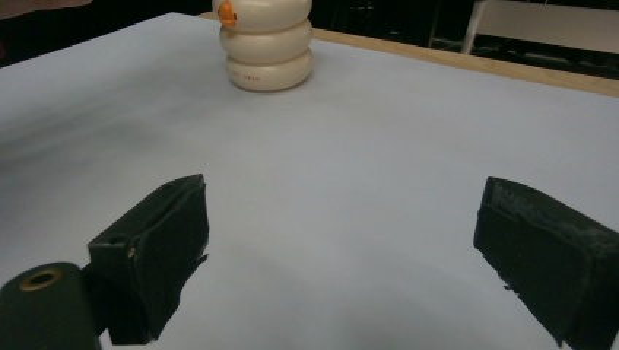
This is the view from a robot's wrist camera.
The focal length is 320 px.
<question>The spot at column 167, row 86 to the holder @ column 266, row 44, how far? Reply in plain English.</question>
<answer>The actual distance between the spot at column 167, row 86 and the holder @ column 266, row 44 is close to 14.2 centimetres.</answer>
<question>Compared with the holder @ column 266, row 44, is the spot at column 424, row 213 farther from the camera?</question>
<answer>Nope</answer>
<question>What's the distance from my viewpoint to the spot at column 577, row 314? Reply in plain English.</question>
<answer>The spot at column 577, row 314 sits 6.1 centimetres from the camera.</answer>
